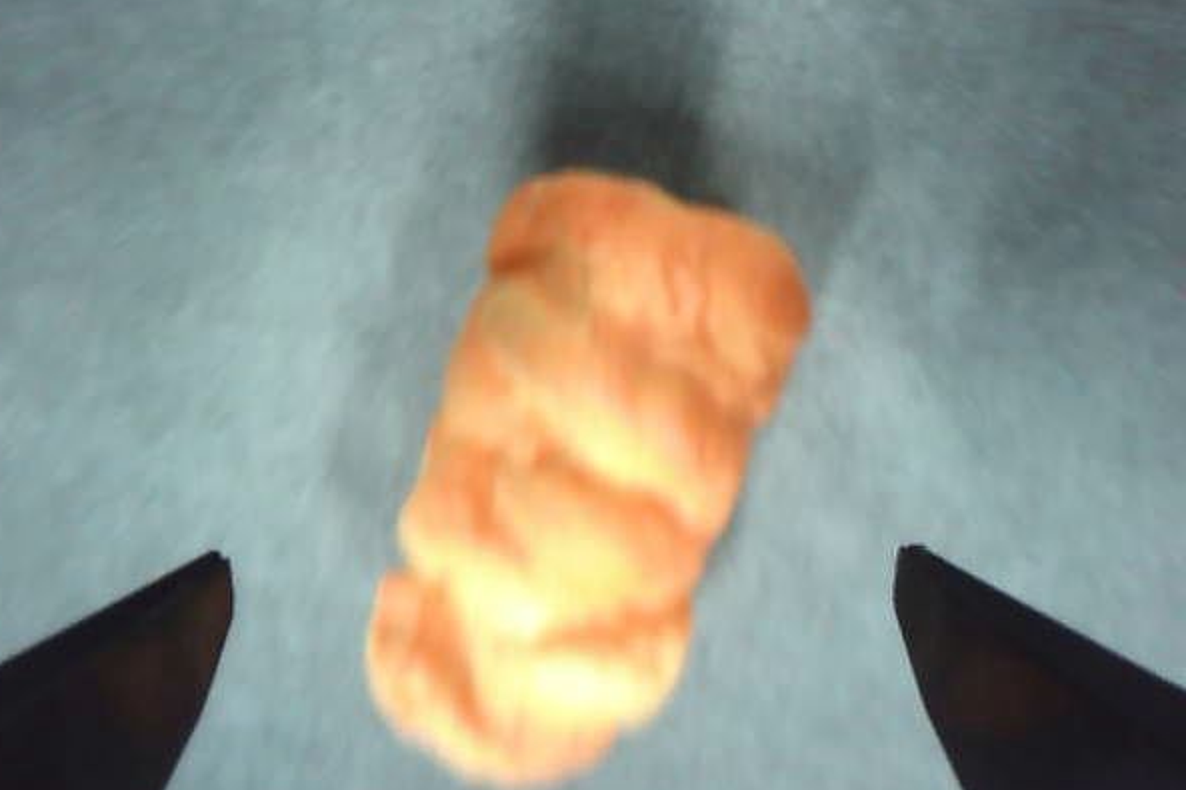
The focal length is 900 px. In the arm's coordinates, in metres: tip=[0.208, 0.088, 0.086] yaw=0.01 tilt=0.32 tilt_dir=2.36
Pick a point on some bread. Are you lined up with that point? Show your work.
Bread: pixel (587, 545)
Going straight down, the gripper lands at: (596, 530)
Error right in the image ~ -0.001 m
Error up in the image ~ -0.003 m
Image right, in the arm's axes = (cos(yaw), sin(yaw)) = (cos(0.01), sin(0.01)) = (1.000, 0.010)
Image up, in the arm's axes = (-sin(yaw), cos(yaw)) = (-0.010, 1.000)
Move = error right * image right + error up * image up = -0.001 * (1.000, 0.010) + (-0.003) * (-0.010, 1.000) = (-0.001, -0.003) m
Goal = tip + move = (0.208, 0.088) + (-0.001, -0.003) = (0.207, 0.085) m
Distance to move = sqrt((-0.001)**2 + (-0.003)**2) = 0.003 m
Lined up (within 0.02 m)? 0.003 < 0.02, so yes
